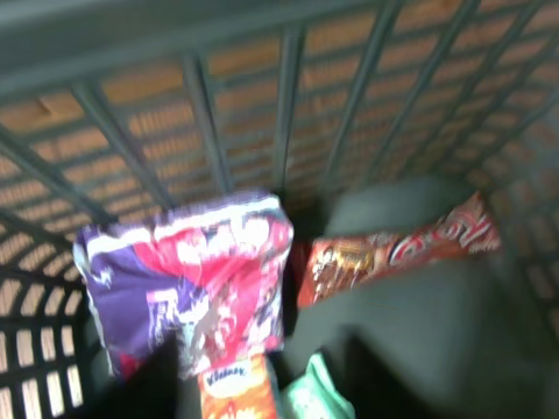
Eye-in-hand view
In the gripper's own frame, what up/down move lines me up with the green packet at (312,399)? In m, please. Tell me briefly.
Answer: You'd move 0.166 m down.
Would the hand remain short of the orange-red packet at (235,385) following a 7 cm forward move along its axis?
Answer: yes
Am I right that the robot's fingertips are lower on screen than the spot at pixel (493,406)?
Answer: No.
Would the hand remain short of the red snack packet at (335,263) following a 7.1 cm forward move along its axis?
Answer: yes
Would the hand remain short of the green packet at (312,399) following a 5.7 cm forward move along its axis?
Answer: yes
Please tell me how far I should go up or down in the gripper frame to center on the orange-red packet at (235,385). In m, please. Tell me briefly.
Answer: Move 0.143 m down.
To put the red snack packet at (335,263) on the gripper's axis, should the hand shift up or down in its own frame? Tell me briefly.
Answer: The gripper should go down.
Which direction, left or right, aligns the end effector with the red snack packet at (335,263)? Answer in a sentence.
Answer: To reach the red snack packet at (335,263), the hand has to go right.
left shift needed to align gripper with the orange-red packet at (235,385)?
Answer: yes
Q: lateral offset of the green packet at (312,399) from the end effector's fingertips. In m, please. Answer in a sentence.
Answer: I need to move sideways to line up with the green packet at (312,399), and the move is 0.037 m to the right.
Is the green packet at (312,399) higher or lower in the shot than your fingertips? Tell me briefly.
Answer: In the shot, the green packet at (312,399) appears lower than the fingertips.
